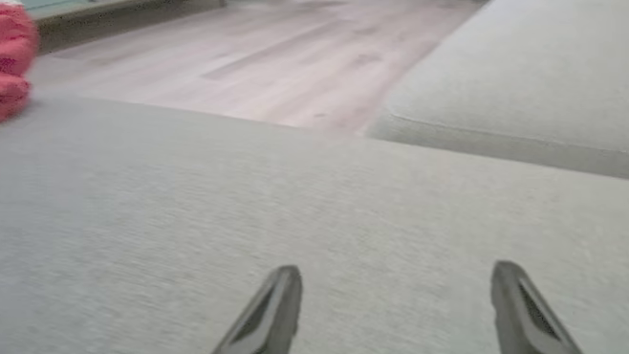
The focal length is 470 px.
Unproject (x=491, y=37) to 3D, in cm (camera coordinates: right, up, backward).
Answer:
(27.0, 21.2, -71.5)

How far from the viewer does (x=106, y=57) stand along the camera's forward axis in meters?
2.14

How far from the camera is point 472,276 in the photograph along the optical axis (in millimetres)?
198

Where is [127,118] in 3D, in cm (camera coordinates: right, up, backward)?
(-14.9, 4.6, -41.8)

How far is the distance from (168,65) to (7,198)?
1.82 m

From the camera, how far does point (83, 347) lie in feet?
0.60

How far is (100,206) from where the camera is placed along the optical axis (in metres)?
0.28

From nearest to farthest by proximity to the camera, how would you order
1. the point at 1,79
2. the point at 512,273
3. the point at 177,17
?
the point at 512,273 → the point at 1,79 → the point at 177,17

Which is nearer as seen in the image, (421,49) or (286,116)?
(286,116)

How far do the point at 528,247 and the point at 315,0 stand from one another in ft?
11.01

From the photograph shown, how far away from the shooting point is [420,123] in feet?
1.69

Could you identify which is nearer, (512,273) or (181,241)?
(512,273)

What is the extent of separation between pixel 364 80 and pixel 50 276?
5.332ft

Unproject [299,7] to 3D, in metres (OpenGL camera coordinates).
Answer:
(-0.077, 1.050, -3.149)

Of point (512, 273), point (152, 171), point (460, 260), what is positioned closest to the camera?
point (512, 273)

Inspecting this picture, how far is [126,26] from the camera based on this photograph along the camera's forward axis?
2684 millimetres

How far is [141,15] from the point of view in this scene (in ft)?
9.58

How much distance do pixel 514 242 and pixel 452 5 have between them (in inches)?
131.55

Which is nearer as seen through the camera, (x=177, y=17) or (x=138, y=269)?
(x=138, y=269)

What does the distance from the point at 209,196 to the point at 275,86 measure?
1518mm

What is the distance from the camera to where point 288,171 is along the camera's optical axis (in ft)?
1.01

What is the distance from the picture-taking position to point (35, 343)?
0.619 ft

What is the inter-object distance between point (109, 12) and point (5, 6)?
8.981ft
